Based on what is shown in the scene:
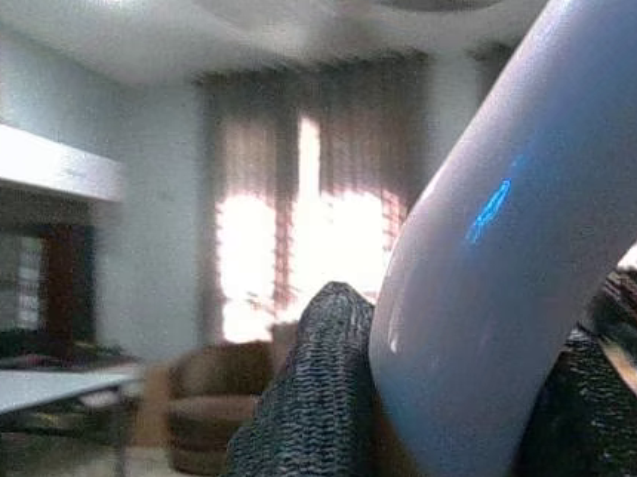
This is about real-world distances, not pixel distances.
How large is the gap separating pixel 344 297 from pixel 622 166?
3.9 centimetres

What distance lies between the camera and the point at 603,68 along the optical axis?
5.9cm

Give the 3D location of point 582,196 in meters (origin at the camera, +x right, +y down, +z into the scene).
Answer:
(0.027, -0.004, 0.059)

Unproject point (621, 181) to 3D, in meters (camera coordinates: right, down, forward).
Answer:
(0.031, -0.006, 0.059)

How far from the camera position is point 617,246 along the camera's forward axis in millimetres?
63

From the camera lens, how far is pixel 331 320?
74 millimetres

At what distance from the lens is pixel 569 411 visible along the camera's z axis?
6.1cm

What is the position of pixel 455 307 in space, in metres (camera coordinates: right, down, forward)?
(0.014, 0.007, 0.061)

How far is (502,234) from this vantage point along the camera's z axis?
0.060 metres

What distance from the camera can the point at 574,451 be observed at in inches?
2.28

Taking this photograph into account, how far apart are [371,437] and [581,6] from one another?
1.94 inches

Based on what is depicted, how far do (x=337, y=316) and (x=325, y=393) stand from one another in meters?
0.015

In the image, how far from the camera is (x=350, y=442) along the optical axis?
57 mm

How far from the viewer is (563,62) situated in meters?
0.060

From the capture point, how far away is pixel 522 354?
61mm

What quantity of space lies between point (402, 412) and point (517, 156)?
3.0 cm

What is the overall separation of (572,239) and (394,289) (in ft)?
0.065

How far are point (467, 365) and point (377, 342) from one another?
0.036 feet
